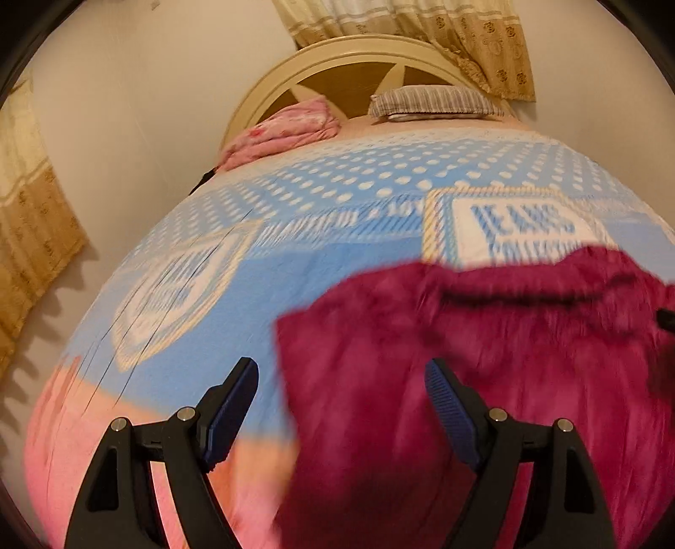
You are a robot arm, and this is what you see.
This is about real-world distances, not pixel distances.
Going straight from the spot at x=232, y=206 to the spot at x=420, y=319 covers 0.562m.
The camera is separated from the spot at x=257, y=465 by 0.161m.
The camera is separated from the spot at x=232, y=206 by 0.584m.
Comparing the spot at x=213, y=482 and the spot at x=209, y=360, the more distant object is the spot at x=209, y=360.
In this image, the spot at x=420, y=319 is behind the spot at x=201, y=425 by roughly 0.122m.
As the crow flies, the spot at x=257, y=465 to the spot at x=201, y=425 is 0.138m.
